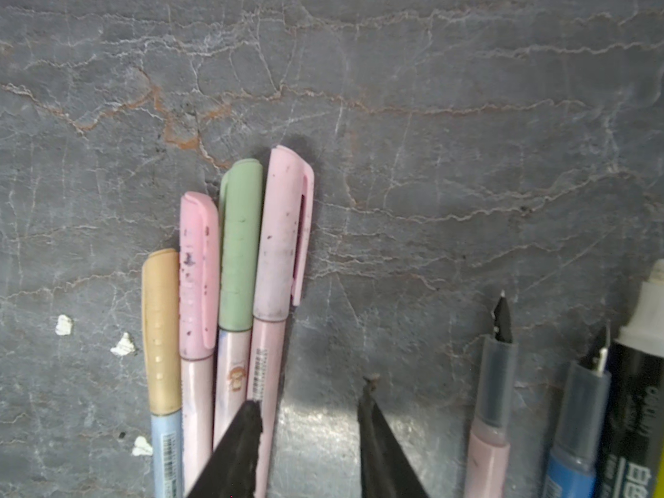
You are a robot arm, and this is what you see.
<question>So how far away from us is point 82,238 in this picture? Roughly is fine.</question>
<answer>The distance between the lens and point 82,238 is 13 cm.</answer>
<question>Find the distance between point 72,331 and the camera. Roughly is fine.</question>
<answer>The estimated depth of point 72,331 from the camera is 13 cm.</answer>
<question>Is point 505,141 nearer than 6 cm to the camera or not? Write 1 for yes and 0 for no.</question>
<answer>0</answer>
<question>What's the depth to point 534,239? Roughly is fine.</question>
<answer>Measured from the camera, point 534,239 is 12 cm away.</answer>
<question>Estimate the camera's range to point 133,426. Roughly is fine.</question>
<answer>Relative to the camera, point 133,426 sits at a depth of 13 cm.</answer>
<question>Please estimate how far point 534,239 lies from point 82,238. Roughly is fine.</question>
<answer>As the crow flies, point 534,239 to point 82,238 is 18 cm.</answer>
